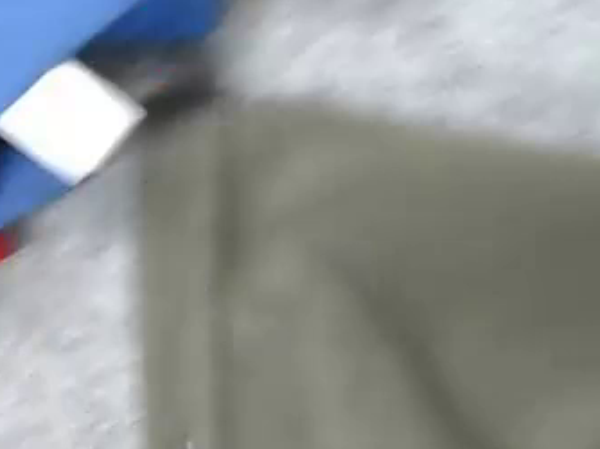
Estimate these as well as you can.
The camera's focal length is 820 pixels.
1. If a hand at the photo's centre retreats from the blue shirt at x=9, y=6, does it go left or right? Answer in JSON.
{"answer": "right"}
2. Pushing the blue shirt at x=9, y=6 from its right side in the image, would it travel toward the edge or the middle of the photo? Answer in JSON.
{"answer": "the edge"}
